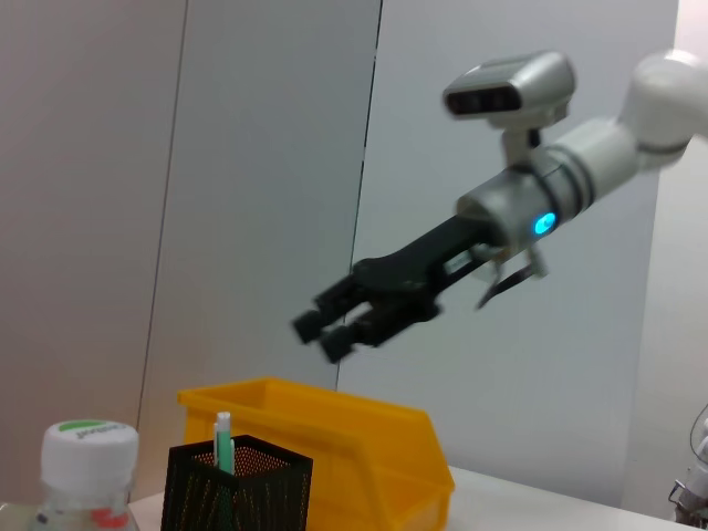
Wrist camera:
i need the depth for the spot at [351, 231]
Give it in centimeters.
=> Roughly 98.6 cm from the viewpoint.
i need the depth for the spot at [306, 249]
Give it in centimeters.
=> Roughly 87.9 cm from the viewpoint.
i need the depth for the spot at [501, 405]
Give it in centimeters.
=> Roughly 90.3 cm from the viewpoint.
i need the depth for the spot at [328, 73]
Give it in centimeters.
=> Roughly 88.7 cm from the viewpoint.
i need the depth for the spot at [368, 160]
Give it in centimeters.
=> Roughly 99.5 cm from the viewpoint.
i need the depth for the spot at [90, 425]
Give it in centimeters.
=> Roughly 24.8 cm from the viewpoint.
